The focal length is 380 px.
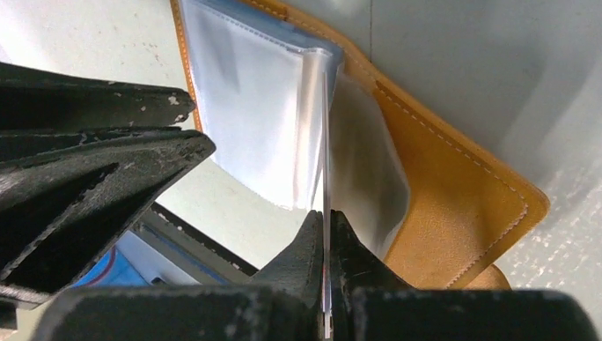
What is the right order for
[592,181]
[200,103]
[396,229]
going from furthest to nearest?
1. [200,103]
2. [396,229]
3. [592,181]

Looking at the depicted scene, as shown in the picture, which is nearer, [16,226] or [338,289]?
[338,289]

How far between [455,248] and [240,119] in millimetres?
105

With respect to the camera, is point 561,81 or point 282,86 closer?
point 561,81

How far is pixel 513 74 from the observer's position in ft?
0.313

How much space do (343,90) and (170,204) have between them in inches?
10.79

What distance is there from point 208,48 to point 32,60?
0.877ft

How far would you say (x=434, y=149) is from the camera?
12.3 centimetres

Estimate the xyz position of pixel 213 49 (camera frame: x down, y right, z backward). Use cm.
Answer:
(-4.8, -3.4, -15.3)

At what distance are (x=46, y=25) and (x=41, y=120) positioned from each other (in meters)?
0.170

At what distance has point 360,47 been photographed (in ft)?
0.396

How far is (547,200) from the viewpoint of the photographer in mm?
111

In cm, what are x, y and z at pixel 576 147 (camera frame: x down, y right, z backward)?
(-0.6, 7.4, -9.6)

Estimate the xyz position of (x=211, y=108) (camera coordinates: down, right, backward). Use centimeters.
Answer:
(-2.8, -4.1, -17.8)

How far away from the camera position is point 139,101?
15.6 centimetres

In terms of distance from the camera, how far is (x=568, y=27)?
82mm

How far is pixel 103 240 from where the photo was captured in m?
0.151

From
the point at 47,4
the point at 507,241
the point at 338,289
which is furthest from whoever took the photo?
the point at 47,4

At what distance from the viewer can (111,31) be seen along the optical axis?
0.219 metres

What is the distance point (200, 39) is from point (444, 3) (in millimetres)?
97

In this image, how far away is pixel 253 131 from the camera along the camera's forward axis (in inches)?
6.71

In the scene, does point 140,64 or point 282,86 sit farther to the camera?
point 140,64

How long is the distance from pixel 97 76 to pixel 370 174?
22.2 cm
